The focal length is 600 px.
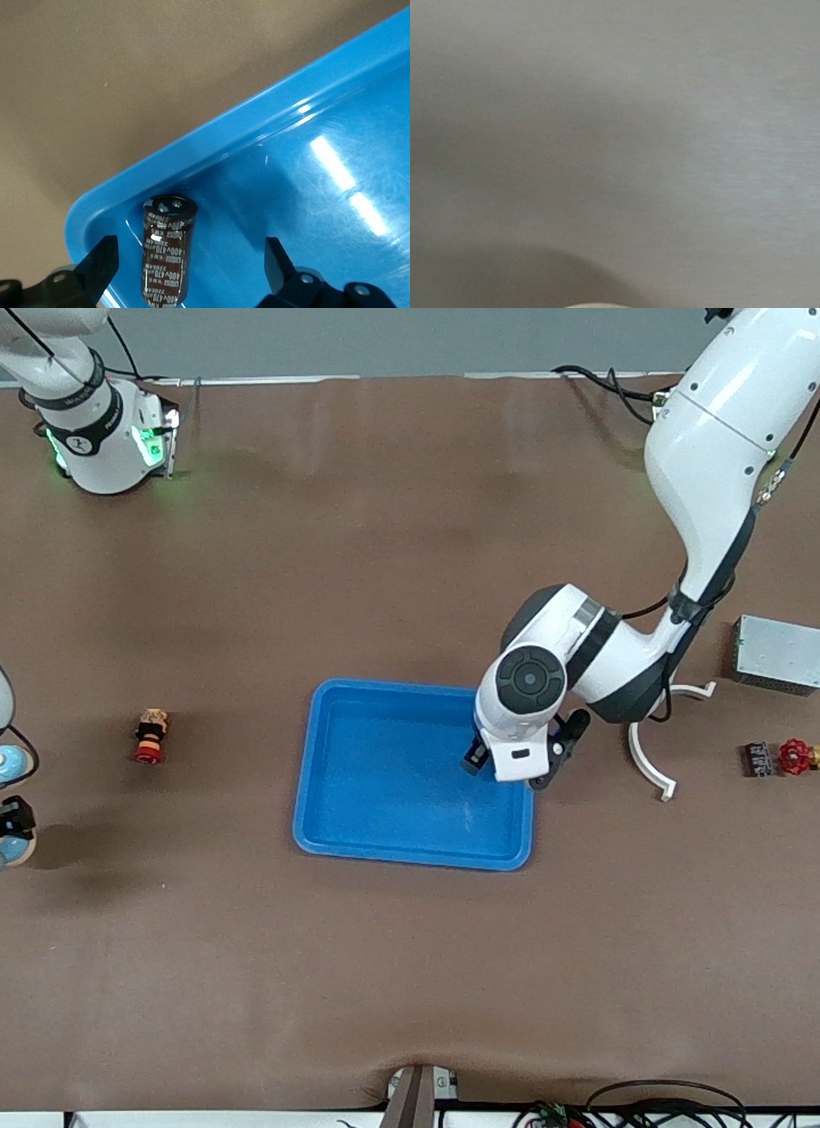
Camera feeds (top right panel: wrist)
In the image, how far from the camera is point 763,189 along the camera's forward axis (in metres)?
0.21

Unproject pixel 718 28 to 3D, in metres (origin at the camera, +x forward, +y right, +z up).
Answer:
(0.214, 0.036, 0.044)

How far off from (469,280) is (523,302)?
0.02 metres

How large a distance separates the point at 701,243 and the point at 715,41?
0.237ft

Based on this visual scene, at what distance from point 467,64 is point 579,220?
0.07 metres

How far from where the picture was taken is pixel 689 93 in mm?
214

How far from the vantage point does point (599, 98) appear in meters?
0.21

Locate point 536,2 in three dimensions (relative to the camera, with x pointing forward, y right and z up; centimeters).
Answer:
(21.5, -2.7, 5.2)

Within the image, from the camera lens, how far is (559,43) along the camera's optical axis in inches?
8.45

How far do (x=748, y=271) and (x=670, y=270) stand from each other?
0.03 metres

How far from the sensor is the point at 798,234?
0.21 m

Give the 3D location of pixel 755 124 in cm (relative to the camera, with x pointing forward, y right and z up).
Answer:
(21.4, 5.0, 1.0)

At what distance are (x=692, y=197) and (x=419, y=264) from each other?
101 millimetres

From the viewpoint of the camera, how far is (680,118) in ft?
0.70

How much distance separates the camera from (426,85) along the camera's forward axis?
0.21 m

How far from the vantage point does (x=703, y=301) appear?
0.705ft

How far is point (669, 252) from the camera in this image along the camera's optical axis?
0.21 m

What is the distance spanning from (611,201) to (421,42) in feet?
0.28
